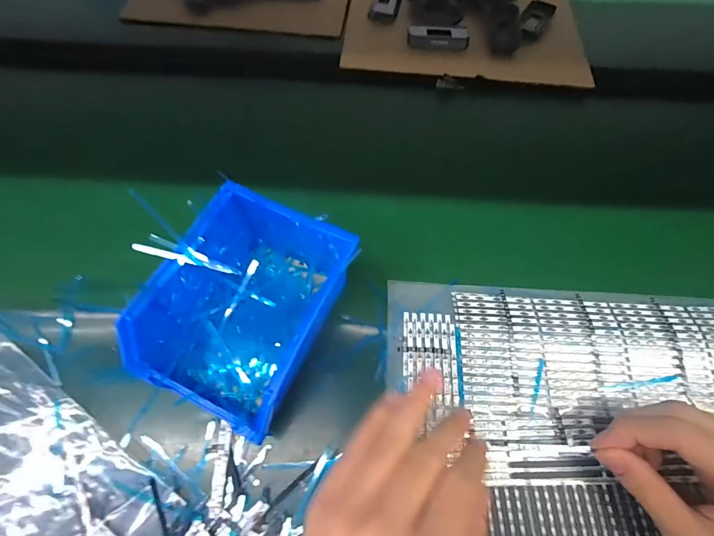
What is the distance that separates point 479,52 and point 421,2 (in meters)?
0.118

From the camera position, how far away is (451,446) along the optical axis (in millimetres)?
196

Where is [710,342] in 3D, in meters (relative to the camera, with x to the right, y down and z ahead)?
(0.271, 0.057, 0.278)

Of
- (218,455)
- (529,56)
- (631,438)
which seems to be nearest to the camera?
(631,438)

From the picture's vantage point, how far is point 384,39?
45.3 centimetres

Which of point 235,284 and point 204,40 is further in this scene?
point 204,40

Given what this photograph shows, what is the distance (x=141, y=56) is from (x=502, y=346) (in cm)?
55.1

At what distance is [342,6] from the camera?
492 mm

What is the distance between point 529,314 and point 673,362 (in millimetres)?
109

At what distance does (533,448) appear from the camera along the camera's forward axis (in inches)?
9.88

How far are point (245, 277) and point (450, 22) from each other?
430mm

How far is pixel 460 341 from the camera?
280mm

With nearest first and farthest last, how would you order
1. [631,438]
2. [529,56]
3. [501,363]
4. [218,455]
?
[631,438], [218,455], [501,363], [529,56]

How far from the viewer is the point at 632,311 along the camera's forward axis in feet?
0.958

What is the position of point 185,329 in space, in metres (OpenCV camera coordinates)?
(-0.119, 0.043, 0.252)

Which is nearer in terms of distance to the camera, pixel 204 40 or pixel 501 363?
pixel 501 363

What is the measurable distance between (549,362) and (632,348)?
66mm

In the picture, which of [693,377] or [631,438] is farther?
[693,377]

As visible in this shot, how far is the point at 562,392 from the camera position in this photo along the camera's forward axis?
0.878 feet

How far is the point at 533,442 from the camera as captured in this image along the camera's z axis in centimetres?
25.3

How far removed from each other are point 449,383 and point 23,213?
0.403m

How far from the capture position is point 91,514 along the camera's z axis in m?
0.235

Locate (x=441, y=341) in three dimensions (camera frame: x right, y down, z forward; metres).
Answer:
(0.065, 0.056, 0.279)
